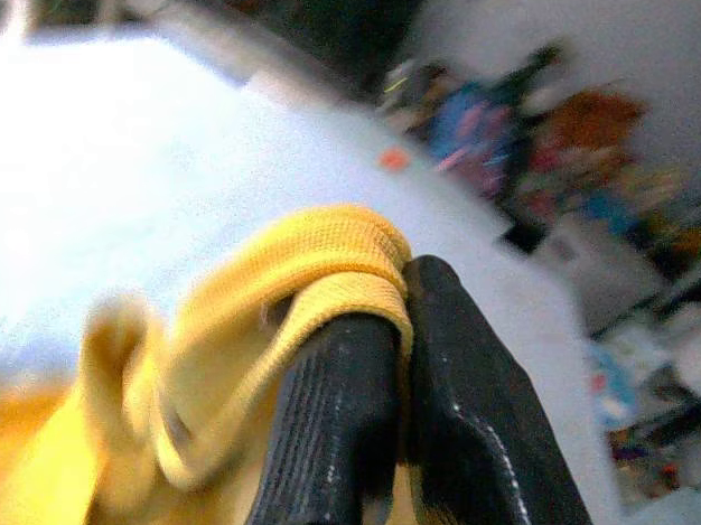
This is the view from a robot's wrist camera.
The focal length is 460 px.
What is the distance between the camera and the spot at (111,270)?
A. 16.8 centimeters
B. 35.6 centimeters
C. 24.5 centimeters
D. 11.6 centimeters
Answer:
B
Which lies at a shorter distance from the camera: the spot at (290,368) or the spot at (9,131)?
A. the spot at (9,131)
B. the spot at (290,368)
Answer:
B
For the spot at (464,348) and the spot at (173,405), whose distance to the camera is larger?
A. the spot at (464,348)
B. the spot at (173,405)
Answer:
B
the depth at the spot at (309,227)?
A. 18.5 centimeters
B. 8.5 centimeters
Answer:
B
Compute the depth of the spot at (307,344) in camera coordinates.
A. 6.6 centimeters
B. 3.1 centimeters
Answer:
A
